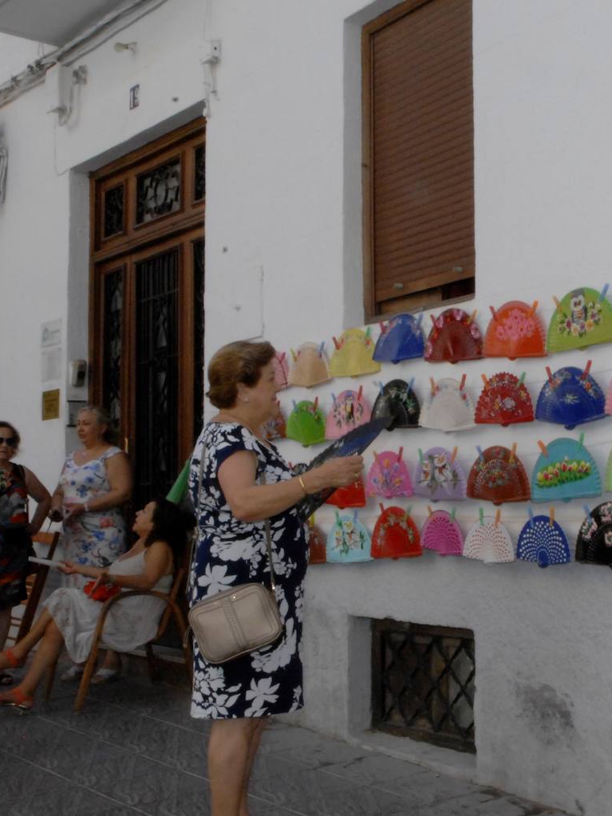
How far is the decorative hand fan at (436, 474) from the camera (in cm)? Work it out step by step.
Endpoints: (438, 446), (438, 501)
Actual size: about 23.8 cm
Size in the image = 501 - 446 = 55 px
Focal length: about 1090 px
Depth = focal length * actual size / size in the image = 1090 * 23.8 / 55 = 471.7 cm
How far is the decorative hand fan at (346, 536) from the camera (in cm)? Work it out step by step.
Endpoints: (349, 509), (349, 563)
Actual size: about 25.7 cm
Size in the image = 563 - 509 = 54 px
Depth = focal length * actual size / size in the image = 1090 * 25.7 / 54 = 518.8 cm
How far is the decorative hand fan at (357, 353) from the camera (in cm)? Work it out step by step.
Endpoints: (328, 364), (380, 364)
Actual size: about 24.7 cm
Size in the image = 380 - 328 = 52 px
Depth = focal length * actual size / size in the image = 1090 * 24.7 / 52 = 517.8 cm
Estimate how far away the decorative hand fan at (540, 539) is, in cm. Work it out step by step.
Endpoints: (549, 510), (549, 566)
Actual size: about 21.4 cm
Size in the image = 566 - 510 = 56 px
Depth = focal length * actual size / size in the image = 1090 * 21.4 / 56 = 416.5 cm
